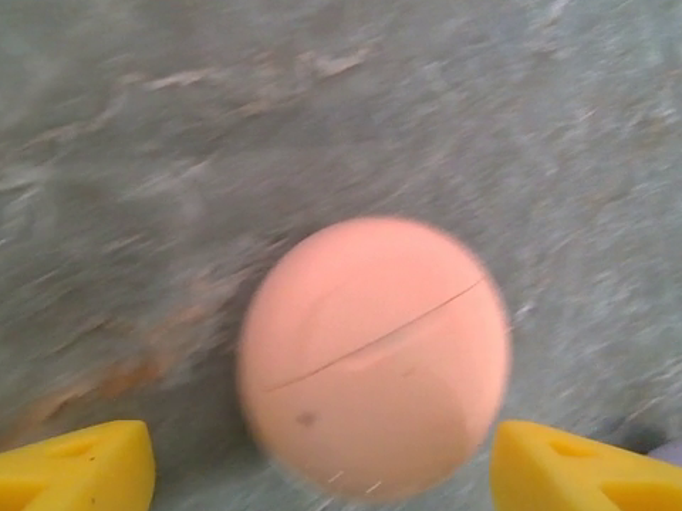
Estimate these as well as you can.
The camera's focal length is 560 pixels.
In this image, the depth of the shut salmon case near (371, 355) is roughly 9.0 centimetres.
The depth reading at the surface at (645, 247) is 14.7 centimetres.
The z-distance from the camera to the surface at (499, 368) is 10.3 centimetres.
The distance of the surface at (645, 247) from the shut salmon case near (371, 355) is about 9.4 centimetres.
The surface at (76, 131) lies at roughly 9.0 centimetres from the camera.
